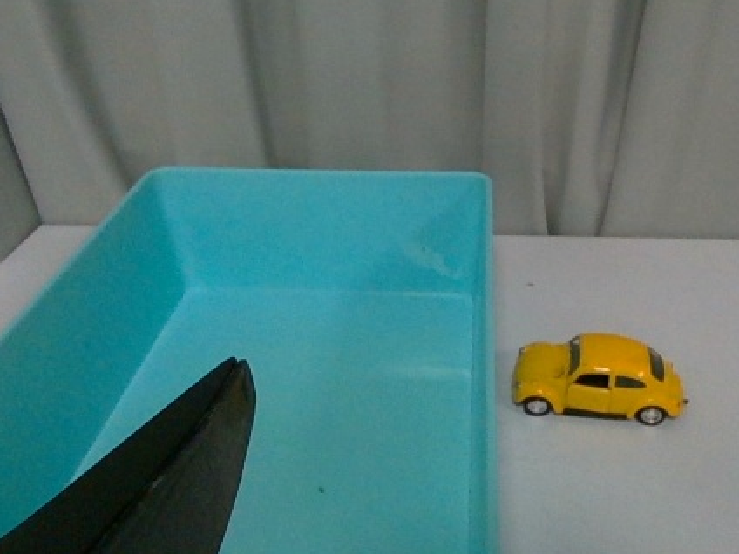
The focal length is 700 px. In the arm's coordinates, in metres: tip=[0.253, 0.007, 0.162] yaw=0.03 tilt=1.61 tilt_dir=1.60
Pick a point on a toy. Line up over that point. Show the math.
Toy: pixel (600, 380)
Spot straight below the gripper: below the picture
Offset right in the picture ≈ 0.076 m
Offset up in the picture ≈ 0.226 m
Picture right, in the arm's axes = (cos(yaw), sin(yaw)) = (cos(0.03), sin(0.03)) = (1.000, 0.030)
Picture up, in the arm's axes = (-sin(yaw), cos(yaw)) = (-0.030, 1.000)
Move = offset right × picture right + offset up × picture up = 0.076 × (1.000, 0.030) + 0.226 × (-0.030, 1.000) = (0.069, 0.228) m
Goal = tip + move = (0.253, 0.007) + (0.069, 0.228) = (0.322, 0.235) m
Distance to move = √(0.069² + 0.228²) = 0.238 m
Lined up before moving (within 0.02 m)? 0.238 ≥ 0.02, so no
